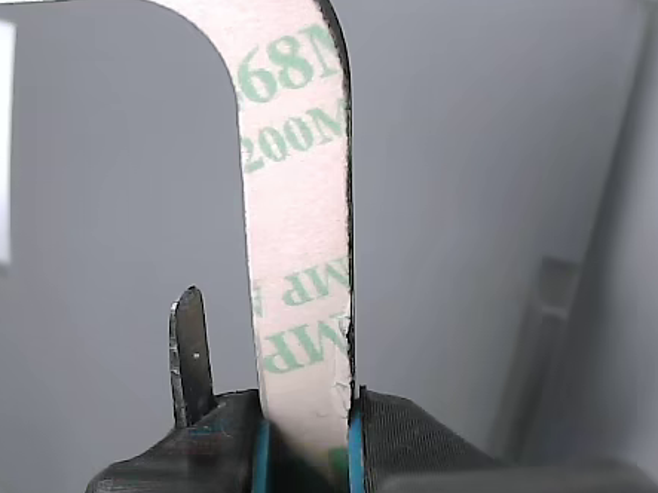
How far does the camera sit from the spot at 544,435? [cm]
28.9 centimeters
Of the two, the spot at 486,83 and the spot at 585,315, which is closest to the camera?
the spot at 486,83
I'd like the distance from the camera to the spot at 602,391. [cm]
27.7 centimeters
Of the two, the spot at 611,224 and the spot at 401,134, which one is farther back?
the spot at 611,224
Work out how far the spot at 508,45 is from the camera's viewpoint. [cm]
19.8 centimeters
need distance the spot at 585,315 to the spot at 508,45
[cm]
9.8 centimeters
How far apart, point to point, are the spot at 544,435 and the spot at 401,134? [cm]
11.9 centimeters
